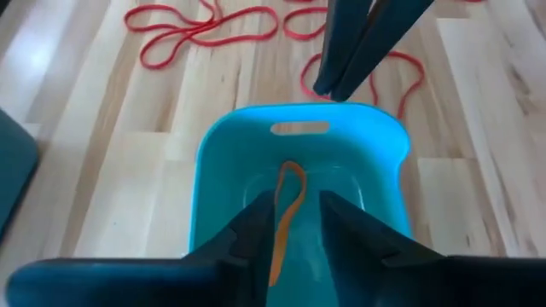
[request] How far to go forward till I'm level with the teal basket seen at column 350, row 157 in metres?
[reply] Roughly 0.070m.
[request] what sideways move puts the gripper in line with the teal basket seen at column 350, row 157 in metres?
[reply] Approximately 0.038m to the right.
